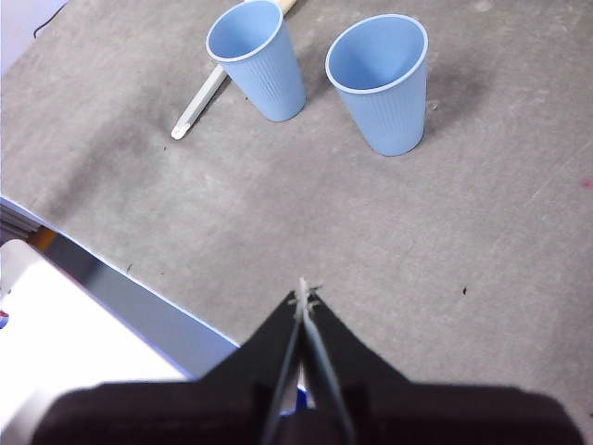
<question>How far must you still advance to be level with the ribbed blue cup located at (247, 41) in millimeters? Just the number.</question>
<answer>377</answer>
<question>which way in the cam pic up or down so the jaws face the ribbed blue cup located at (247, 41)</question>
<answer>up</answer>
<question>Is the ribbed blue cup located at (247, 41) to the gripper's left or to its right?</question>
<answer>left</answer>
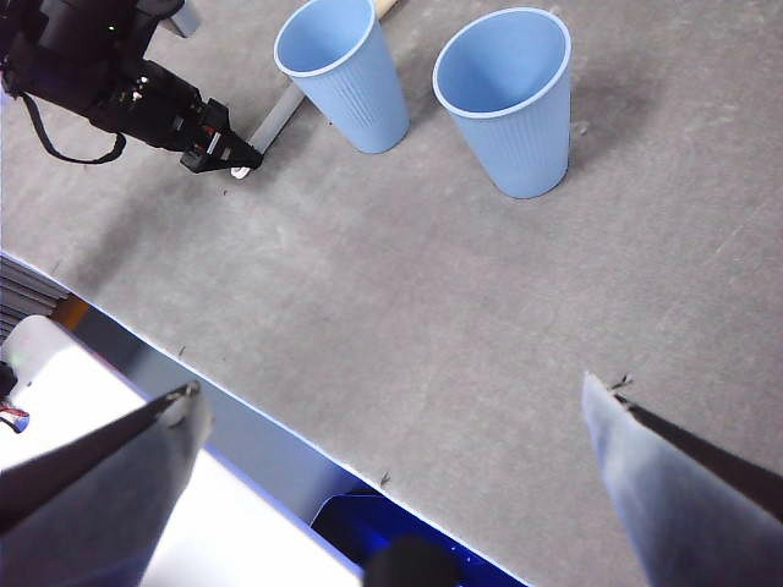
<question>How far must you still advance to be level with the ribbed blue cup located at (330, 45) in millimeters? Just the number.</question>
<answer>369</answer>
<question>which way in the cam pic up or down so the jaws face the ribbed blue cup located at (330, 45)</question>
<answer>up</answer>
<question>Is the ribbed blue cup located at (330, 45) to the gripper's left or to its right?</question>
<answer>left</answer>
